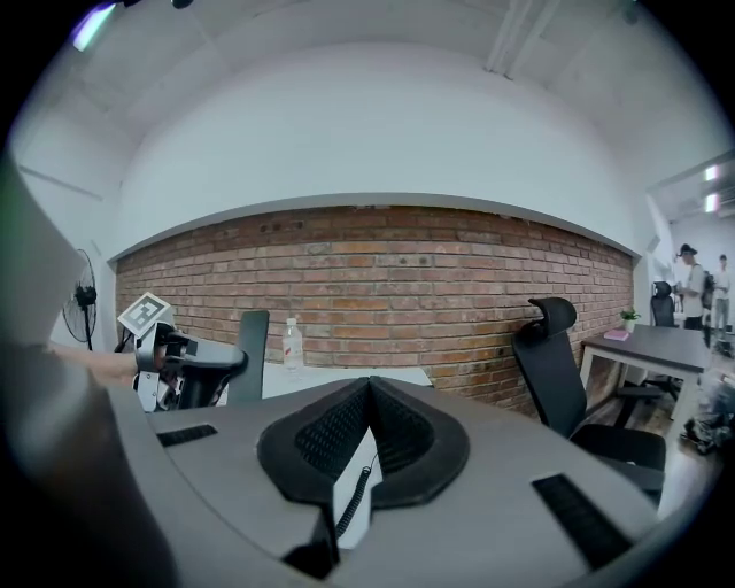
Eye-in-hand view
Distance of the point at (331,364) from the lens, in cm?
71.2cm.

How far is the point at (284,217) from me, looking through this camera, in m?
0.739m.

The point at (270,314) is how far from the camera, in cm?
72.7cm.

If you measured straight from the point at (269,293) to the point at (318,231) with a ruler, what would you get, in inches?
14.2in.

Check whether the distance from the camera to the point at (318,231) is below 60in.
Yes.

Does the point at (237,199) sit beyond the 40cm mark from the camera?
Yes.

